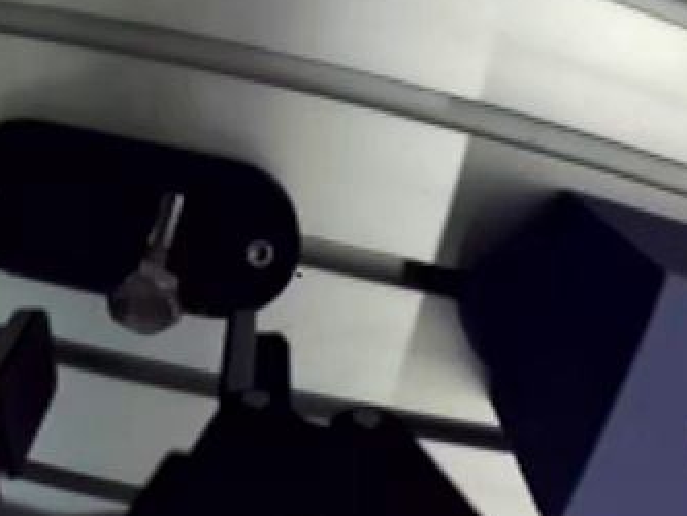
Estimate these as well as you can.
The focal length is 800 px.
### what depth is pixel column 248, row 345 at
Pixel column 248, row 345 sits about 15.5 centimetres away.

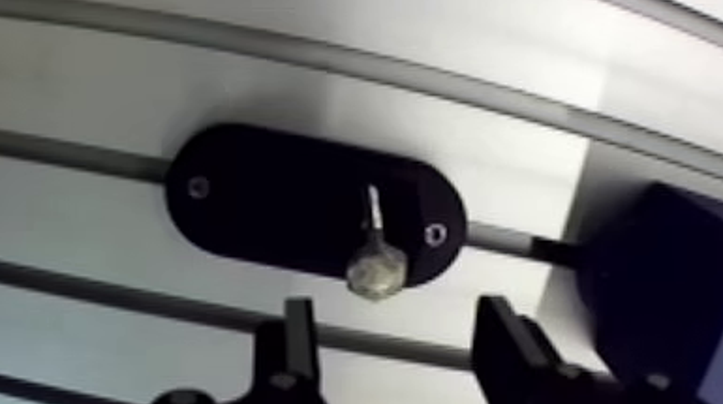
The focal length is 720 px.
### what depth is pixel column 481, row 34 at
Pixel column 481, row 34 sits about 24.2 centimetres away.

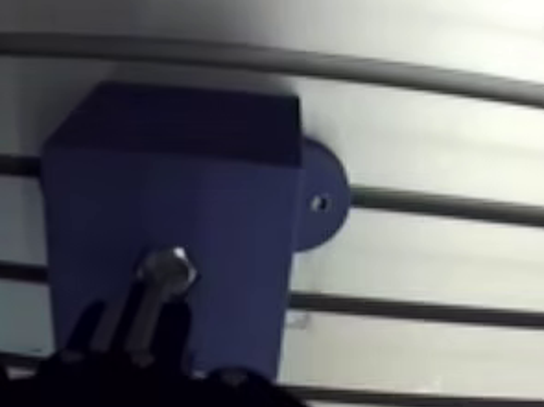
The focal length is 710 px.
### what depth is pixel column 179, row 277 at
Pixel column 179, row 277 sits about 20.8 centimetres away.

